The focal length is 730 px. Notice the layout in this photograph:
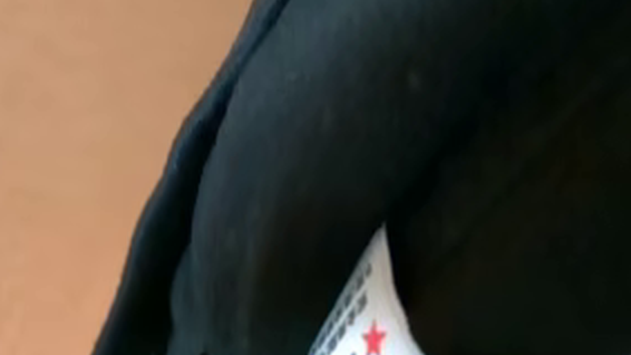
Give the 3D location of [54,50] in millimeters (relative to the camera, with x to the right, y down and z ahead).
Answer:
(-119, -58, 325)

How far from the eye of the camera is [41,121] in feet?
1.08

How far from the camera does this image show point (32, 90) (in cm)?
32.4

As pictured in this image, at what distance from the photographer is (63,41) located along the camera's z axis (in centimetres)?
32.6

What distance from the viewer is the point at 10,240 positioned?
33.6 centimetres

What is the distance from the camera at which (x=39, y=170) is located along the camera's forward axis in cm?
33.6

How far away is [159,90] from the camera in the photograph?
361 millimetres

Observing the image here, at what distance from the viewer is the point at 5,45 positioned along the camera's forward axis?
0.31 m

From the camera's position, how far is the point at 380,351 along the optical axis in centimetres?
6.3

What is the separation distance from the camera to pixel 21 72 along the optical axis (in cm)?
31.9

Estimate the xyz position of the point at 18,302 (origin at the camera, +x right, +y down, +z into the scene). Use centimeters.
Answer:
(-14.1, 5.9, 34.8)

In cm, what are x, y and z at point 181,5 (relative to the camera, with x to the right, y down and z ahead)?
(-6.7, -8.6, 35.6)
